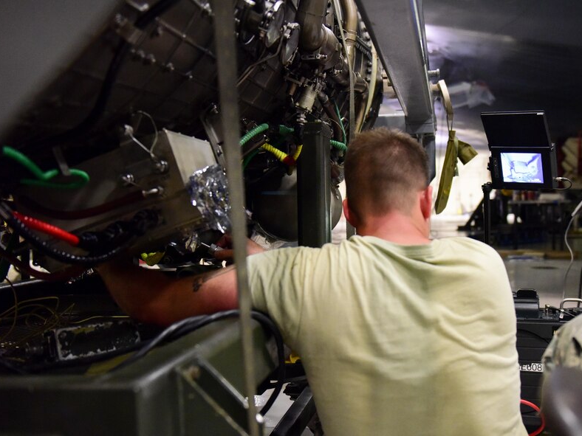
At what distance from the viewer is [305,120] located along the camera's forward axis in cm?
156

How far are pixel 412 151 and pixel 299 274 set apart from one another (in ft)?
1.25

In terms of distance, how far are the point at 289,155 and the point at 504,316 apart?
0.83 m

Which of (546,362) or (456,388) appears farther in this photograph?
(456,388)

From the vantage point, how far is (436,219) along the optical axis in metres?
10.4

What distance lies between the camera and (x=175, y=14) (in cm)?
85

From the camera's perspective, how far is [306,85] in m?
1.51

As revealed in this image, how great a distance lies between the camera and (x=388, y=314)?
90 centimetres

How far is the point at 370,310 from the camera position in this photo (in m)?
0.90

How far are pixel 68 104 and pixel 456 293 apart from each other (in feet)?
2.54

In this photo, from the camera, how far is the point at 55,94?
2.58ft

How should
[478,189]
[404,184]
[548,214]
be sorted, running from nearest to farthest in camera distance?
1. [404,184]
2. [548,214]
3. [478,189]

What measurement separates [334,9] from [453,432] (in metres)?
1.33

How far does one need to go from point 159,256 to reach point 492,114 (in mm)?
1469

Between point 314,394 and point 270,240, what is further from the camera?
point 270,240

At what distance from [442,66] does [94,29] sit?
6315mm

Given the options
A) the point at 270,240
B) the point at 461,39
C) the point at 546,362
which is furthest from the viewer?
the point at 461,39

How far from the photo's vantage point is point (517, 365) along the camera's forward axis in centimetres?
105

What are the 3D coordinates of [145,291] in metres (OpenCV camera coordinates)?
(-0.28, 0.14, 0.95)

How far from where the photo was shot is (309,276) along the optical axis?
919 mm

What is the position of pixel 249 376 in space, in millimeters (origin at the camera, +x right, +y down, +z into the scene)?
(-43, 162, 511)

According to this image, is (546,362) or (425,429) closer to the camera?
(546,362)

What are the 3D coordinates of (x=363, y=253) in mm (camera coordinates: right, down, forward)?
(138, 68, 954)
